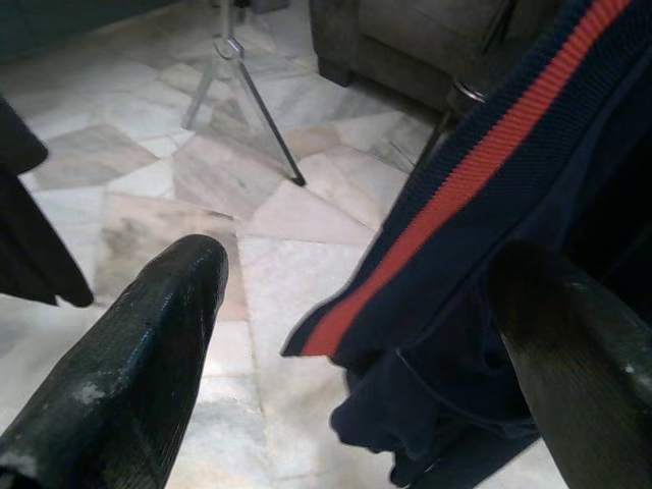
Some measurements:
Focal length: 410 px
(1) How long would a straight line from the striped cloth near x=479, y=174 to the point at x=256, y=199 be, in mm?
Solution: 968 mm
(2) Tell me the distance from the viewpoint to the striped cloth near x=479, y=174. I need it in mm.
Solution: 83 mm
(3) In this picture, how far from the camera is the point at x=256, y=199, in mm?
Solution: 1024 mm
(4) Which is the more faraway one, the point at x=195, y=139 or the point at x=489, y=207?
Solution: the point at x=195, y=139
(5) Is the point at x=320, y=467 nearer to the camera than the point at x=196, y=283, or the other way round?
Solution: the point at x=196, y=283
(6) From the camera, how far is the point at x=334, y=173, in mm?
Solution: 1110 mm
(7) Can you tell if the point at x=574, y=183 is more than 70 mm away from the camera? Yes or no?
Solution: yes
